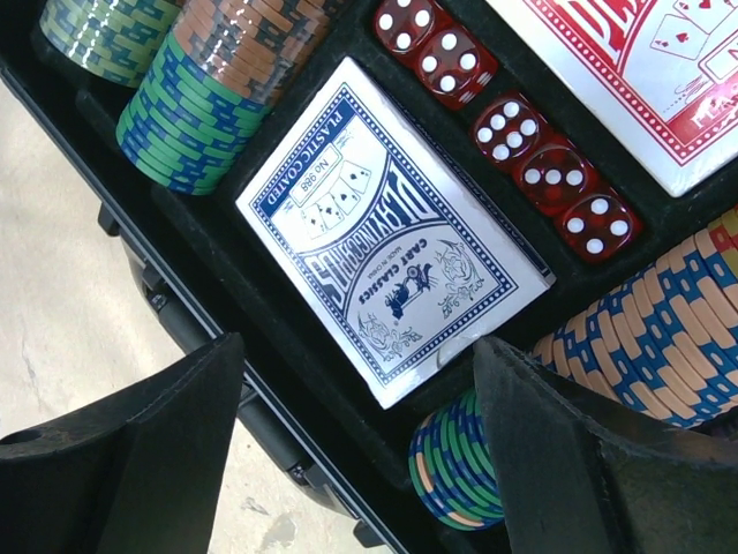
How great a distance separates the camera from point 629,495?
2.51 inches

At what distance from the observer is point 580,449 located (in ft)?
0.255

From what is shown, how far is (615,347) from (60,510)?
0.119 meters

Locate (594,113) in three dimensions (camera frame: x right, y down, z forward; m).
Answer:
(0.056, -0.040, 0.124)

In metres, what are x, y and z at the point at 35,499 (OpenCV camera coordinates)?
(-0.038, 0.025, 0.055)

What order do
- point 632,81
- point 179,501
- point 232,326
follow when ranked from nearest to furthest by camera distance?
point 179,501
point 632,81
point 232,326

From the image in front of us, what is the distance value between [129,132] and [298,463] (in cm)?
14.1

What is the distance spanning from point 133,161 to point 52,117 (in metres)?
0.037

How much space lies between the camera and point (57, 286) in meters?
0.273

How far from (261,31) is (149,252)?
0.080m

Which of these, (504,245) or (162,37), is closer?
(504,245)

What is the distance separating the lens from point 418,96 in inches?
5.92

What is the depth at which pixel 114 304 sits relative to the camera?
258 mm

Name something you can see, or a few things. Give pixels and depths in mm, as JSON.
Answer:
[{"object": "tray", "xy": [243, 290], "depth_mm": 169}, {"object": "blue deck", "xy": [396, 225], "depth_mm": 152}, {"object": "red deck", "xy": [686, 69], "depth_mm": 114}]

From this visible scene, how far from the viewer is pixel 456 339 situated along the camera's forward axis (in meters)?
0.153

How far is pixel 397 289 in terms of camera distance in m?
0.157

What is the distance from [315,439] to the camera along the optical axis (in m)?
0.162

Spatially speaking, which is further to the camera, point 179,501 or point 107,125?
point 107,125
